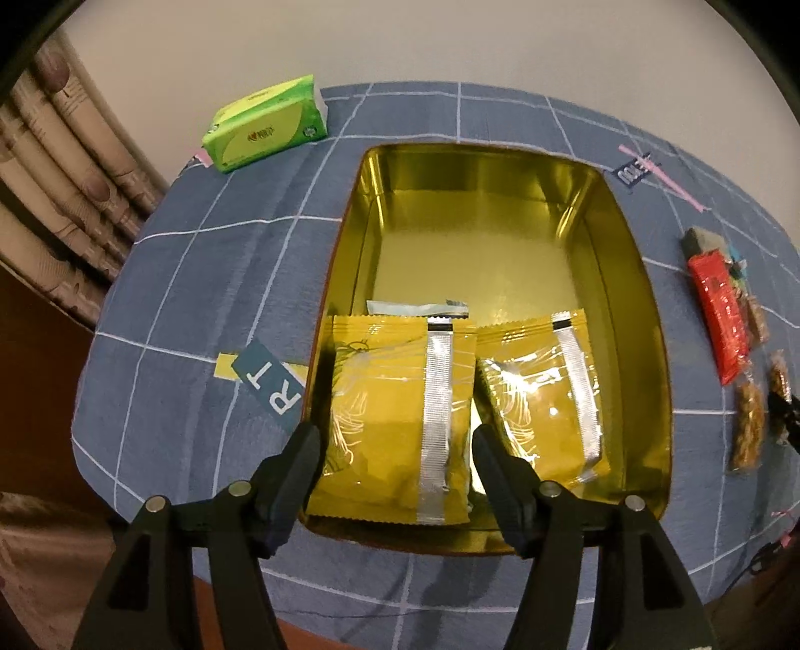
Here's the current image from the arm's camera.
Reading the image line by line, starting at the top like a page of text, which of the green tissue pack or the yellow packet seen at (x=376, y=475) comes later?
the yellow packet
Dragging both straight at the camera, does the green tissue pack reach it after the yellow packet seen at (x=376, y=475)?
yes
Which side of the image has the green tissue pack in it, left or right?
left
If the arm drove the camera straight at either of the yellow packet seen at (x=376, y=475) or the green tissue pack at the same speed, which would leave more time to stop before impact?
the green tissue pack
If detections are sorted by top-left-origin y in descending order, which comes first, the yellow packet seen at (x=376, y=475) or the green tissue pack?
the yellow packet
